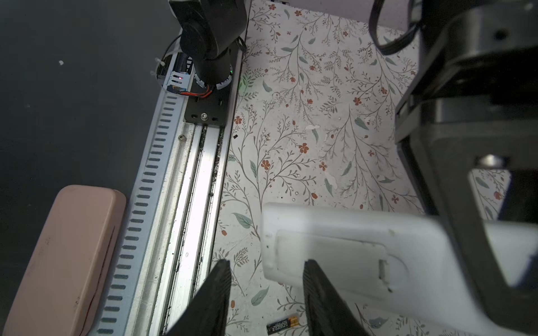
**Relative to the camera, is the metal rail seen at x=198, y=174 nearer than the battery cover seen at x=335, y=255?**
No

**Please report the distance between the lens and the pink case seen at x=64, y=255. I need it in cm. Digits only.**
22.2

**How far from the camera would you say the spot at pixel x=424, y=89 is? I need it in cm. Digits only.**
8.4

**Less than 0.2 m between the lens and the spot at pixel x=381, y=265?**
Yes

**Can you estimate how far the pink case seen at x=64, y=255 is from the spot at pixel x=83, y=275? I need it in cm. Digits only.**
3.2

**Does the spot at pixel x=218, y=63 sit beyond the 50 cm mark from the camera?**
No

